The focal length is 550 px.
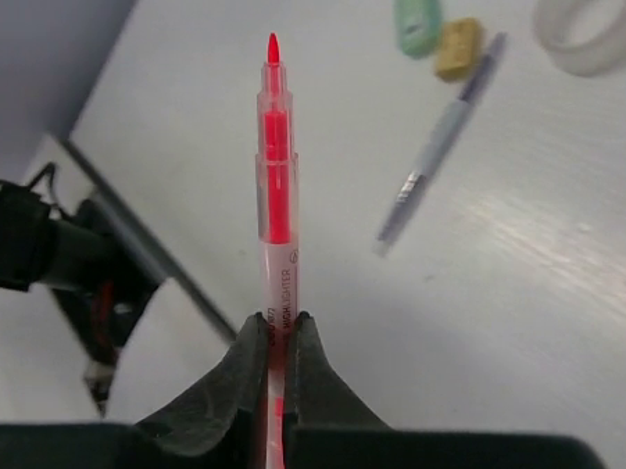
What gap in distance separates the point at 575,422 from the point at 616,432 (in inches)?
0.65

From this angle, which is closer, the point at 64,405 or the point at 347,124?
the point at 347,124

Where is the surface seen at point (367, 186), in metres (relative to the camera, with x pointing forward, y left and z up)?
(0.353, -0.035, 0.030)

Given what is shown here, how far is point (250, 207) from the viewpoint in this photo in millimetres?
424

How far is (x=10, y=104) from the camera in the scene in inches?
27.14

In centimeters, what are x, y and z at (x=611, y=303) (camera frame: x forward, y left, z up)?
(24.2, -13.3, -3.1)

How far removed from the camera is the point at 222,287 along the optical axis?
1.369ft

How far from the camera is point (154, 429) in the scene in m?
0.071

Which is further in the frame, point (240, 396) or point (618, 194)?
point (618, 194)

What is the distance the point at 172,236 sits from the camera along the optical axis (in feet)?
1.585

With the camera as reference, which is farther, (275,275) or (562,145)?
(562,145)

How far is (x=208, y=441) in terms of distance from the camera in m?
0.065

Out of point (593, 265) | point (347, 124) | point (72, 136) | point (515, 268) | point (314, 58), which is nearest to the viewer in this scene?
point (593, 265)

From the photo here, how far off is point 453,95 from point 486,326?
0.141 metres

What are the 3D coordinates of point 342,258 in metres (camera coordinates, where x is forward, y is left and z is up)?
(0.349, -0.018, -0.016)

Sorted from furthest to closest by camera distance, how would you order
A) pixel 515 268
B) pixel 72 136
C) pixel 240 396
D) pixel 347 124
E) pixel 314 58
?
pixel 72 136 → pixel 314 58 → pixel 347 124 → pixel 515 268 → pixel 240 396

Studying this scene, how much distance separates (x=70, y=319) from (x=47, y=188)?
0.205 metres

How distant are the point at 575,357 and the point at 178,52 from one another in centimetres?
48.4

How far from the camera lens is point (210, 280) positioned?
1.412 feet

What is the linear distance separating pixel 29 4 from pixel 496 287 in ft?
2.139

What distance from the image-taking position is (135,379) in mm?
449

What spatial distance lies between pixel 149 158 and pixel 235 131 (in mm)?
129

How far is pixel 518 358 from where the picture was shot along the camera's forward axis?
260mm
